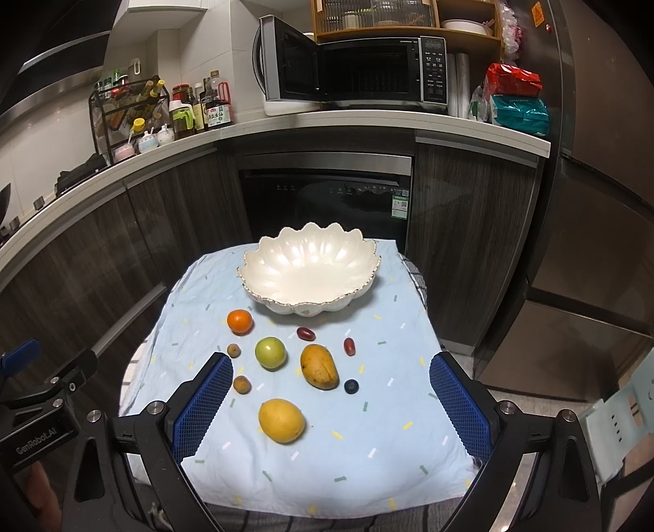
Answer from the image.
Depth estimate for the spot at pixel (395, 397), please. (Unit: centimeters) Depth: 32.0cm.
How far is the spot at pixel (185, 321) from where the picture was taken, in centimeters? I'd estimate 45.9cm.
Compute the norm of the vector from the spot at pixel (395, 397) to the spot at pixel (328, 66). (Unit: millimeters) Best guess: 968mm.
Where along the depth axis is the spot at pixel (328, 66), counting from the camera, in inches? I'd estimate 25.2in.
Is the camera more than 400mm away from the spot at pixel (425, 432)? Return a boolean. False
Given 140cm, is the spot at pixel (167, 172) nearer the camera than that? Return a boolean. True
